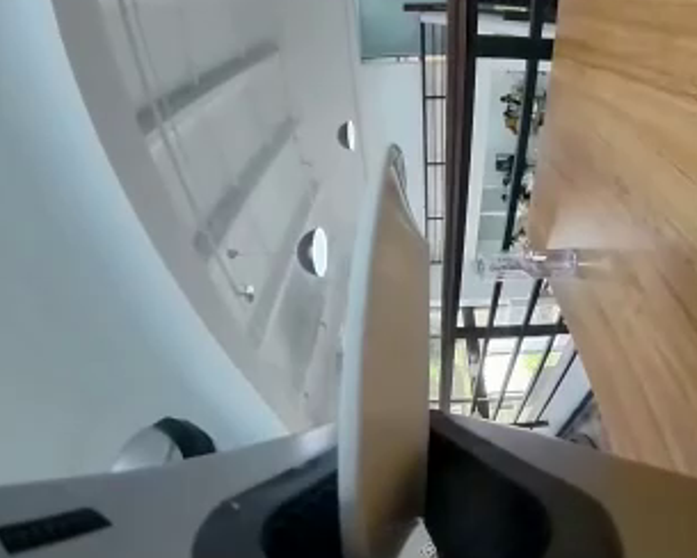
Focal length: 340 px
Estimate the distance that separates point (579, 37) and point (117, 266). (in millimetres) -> Approximately 1820 millimetres.
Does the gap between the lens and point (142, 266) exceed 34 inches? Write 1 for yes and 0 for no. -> 1
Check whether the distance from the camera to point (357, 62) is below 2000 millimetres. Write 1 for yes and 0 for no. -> 0
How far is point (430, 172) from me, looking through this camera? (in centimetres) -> Its depth is about 621.0 centimetres.
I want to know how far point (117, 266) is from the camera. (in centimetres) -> 147.2 centimetres, roughly.
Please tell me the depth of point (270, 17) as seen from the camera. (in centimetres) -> About 478.1 centimetres from the camera.
